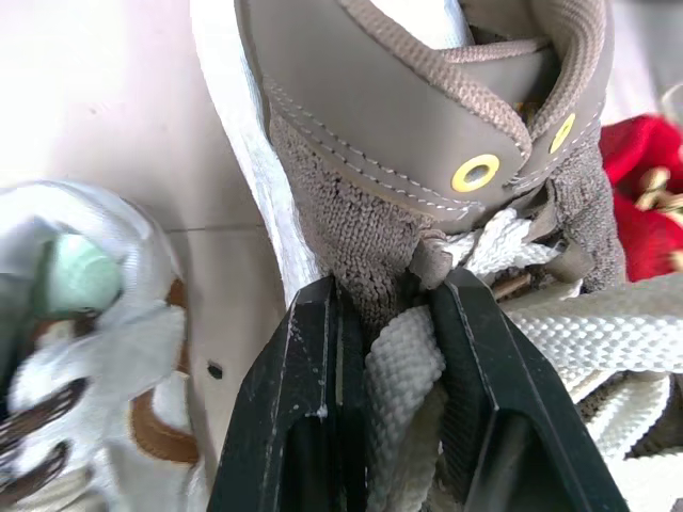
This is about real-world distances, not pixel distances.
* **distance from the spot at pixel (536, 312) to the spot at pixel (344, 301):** 3.9 cm
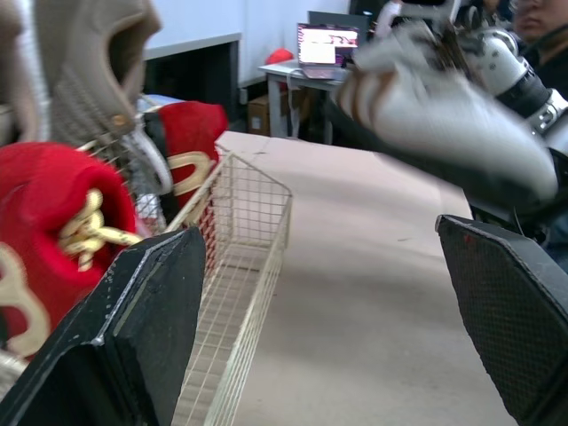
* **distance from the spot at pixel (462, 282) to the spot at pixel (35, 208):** 15.6 cm
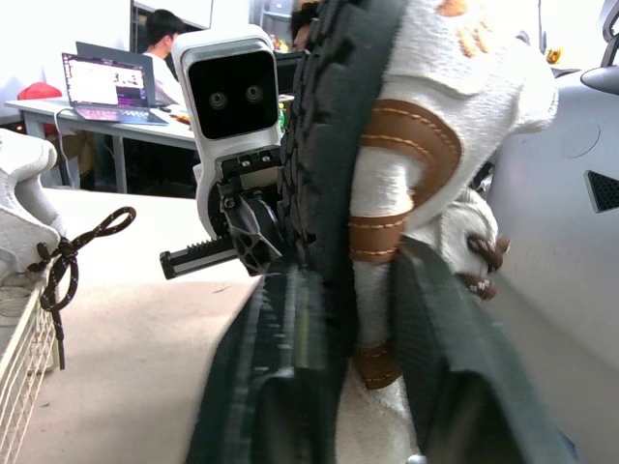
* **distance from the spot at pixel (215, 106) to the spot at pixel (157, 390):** 23.7 cm
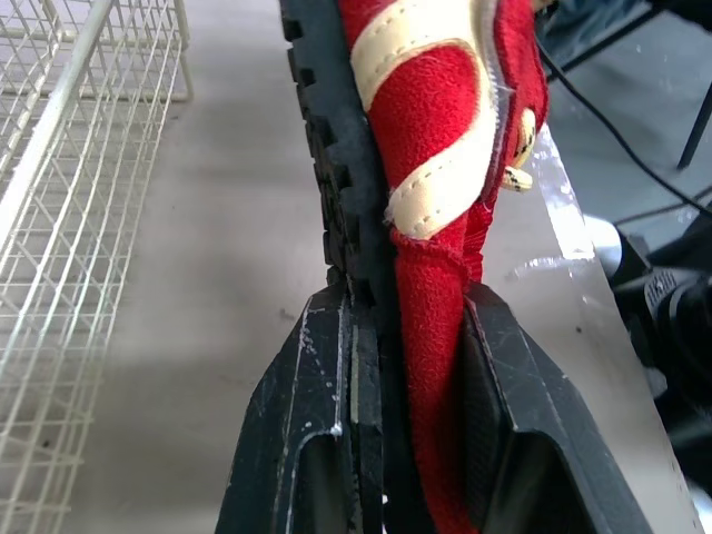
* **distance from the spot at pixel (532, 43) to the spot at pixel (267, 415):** 8.9 cm
